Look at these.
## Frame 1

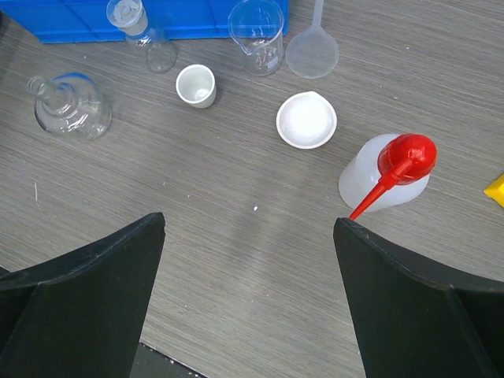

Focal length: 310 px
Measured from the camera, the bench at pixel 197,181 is 365 millimeters away.
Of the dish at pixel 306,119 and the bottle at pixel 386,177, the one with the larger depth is the dish.
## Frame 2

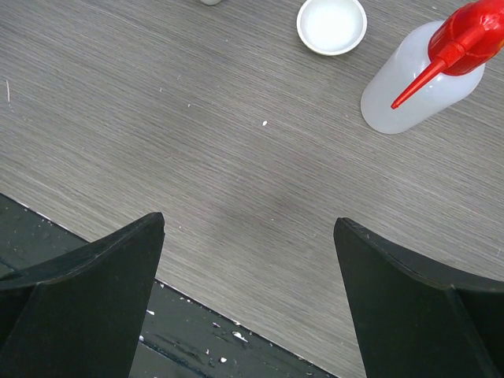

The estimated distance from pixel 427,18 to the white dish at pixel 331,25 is 99 millimeters.
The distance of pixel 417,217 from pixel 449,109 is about 111 millimeters.
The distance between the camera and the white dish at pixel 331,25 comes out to 301 millimeters.
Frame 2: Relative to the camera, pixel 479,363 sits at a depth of 59 millimeters.
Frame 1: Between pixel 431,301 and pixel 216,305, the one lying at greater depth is pixel 216,305.
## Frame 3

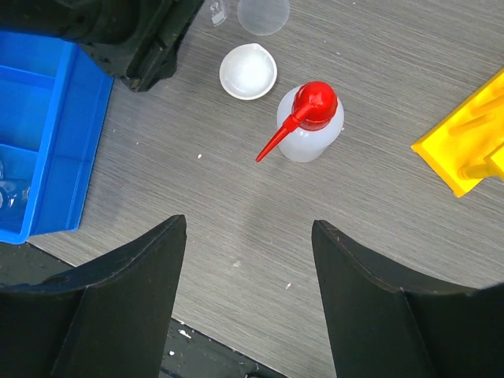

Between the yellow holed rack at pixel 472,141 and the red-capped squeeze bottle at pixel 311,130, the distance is 211 millimeters.
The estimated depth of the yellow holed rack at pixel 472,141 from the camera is 334 millimeters.
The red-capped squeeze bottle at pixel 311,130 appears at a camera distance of 250 millimeters.
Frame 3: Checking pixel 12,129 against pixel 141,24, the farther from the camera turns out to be pixel 12,129.
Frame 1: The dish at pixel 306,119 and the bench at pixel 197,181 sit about 145 millimeters from each other.
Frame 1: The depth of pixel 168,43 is 374 millimeters.
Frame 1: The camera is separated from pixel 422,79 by 354 millimeters.
